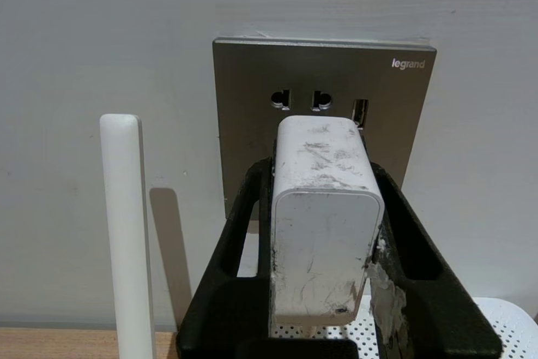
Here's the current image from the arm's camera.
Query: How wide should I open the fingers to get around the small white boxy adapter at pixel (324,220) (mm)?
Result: Approximately 30 millimeters.
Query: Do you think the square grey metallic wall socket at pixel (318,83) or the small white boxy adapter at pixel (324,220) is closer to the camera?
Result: The small white boxy adapter is closer.
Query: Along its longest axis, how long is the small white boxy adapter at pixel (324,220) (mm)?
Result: About 70 millimeters.
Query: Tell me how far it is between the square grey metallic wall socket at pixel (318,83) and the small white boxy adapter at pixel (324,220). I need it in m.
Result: It comes to 0.066 meters.
